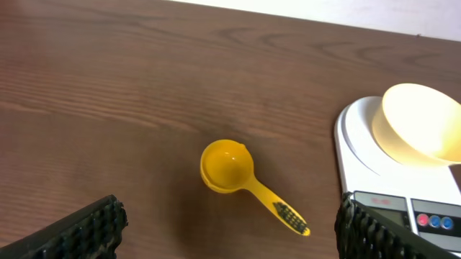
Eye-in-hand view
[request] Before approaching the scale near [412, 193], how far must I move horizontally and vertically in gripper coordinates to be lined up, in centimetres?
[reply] 22.4 centimetres to the right; 12.7 centimetres down
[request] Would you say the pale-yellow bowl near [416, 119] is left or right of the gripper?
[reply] right
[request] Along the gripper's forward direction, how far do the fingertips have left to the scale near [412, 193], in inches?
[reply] 6.1 inches
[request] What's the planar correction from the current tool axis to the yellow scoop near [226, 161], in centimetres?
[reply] 0.7 centimetres to the left; 9.7 centimetres down
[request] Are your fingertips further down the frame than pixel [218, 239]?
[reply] no
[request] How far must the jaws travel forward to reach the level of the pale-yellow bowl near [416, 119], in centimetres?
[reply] 22.6 centimetres
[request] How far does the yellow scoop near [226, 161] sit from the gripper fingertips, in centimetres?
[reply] 20.5 centimetres
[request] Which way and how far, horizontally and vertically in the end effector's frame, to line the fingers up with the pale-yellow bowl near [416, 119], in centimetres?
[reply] 25.7 centimetres to the right; 5.7 centimetres down
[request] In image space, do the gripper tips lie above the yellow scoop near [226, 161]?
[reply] no
